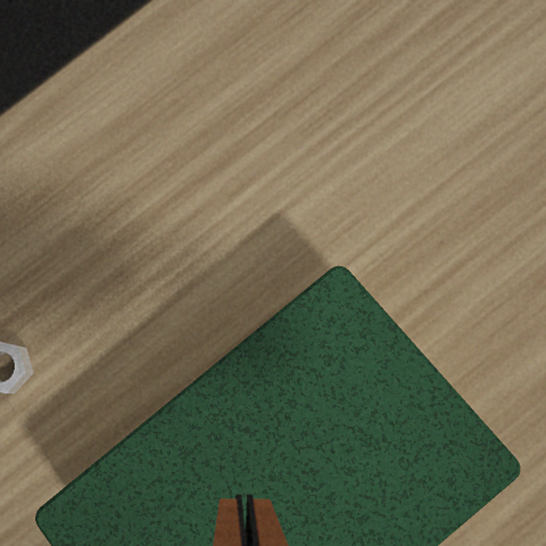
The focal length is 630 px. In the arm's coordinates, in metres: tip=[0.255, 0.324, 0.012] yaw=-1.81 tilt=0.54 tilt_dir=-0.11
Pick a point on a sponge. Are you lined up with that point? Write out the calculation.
Sponge: at (298, 441)
Going straight down, the gripper lands at: (241, 473)
Gap right in the picture ≈ 0.015 m
Gap up in the picture ≈ 0.009 m
Picture right, in the arm's axes = (cos(yaw), sin(yaw)) = (cos(-1.81), sin(-1.81)) = (-0.237, -0.972)
Picture up, in the arm's axes = (-sin(yaw), cos(yaw)) = (0.972, -0.237)
Move = gap right · picture right + gap up · picture up = 0.015 · (-0.237, -0.972) + 0.009 · (0.972, -0.237) = (0.005, -0.017) m
New position = tip + move = (0.255, 0.324) + (0.005, -0.017) = (0.260, 0.307) m
Length of the move = √(0.005² + (-0.017)²) = 0.018 m
Lined up (within 0.02 m)? 0.018 < 0.02, so yes
